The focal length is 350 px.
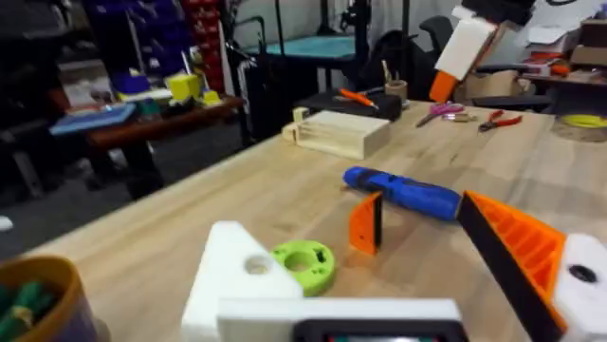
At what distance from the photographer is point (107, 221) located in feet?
1.928

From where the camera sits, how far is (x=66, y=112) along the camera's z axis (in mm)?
1849

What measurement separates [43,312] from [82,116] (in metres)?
1.516

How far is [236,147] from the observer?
303.5 centimetres

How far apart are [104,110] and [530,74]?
2050mm

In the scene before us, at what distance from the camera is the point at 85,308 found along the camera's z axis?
32.8 centimetres

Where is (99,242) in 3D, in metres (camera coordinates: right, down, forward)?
(-0.313, 0.105, 0.535)

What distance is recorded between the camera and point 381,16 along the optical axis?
7.427ft

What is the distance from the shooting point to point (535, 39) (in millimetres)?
1747

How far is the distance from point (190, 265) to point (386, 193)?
1.015 ft

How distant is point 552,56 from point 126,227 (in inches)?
81.14

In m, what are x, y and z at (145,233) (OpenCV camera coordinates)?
(-0.246, 0.093, 0.547)

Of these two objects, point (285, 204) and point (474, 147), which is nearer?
point (285, 204)

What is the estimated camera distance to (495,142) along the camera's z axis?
71.8 cm

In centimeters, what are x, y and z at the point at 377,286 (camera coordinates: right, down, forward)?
(8.9, 13.0, 40.3)

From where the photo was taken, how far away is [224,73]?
352.7 centimetres

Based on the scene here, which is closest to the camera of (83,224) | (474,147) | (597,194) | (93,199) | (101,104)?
(597,194)

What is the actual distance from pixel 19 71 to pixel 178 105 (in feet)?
6.864

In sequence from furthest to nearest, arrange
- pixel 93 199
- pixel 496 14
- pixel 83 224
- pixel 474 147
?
1. pixel 93 199
2. pixel 83 224
3. pixel 474 147
4. pixel 496 14

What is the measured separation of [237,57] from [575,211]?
247.5 centimetres

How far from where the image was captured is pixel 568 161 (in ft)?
2.042

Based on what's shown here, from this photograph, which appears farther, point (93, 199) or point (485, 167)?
point (93, 199)
